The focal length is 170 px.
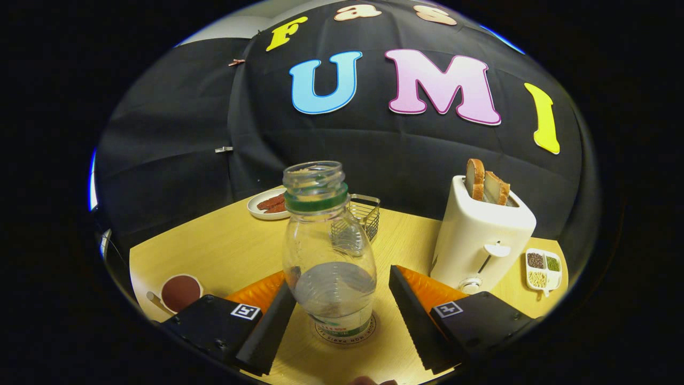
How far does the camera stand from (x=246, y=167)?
87.8 cm

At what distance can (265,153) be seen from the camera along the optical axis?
2.586ft

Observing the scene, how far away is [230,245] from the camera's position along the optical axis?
33.8 centimetres

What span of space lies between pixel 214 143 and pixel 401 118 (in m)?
0.981

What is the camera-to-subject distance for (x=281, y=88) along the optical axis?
0.584 meters

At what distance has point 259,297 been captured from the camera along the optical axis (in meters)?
0.084

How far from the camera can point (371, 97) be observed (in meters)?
0.447

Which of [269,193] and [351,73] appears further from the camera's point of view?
[269,193]

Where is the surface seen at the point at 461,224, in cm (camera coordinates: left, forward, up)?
(-13.0, 16.6, -3.3)

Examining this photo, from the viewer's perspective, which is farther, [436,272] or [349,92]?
[349,92]

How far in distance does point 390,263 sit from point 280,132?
71.7 cm

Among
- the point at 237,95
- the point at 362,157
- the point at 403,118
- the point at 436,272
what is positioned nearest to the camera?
the point at 436,272

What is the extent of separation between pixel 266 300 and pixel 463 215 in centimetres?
20.4

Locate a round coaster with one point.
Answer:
(348, 340)

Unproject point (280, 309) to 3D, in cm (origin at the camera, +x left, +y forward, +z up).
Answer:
(4.0, 7.9, -7.6)

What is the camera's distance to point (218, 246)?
330 millimetres

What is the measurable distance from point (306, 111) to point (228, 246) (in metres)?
0.575

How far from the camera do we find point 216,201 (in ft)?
2.782
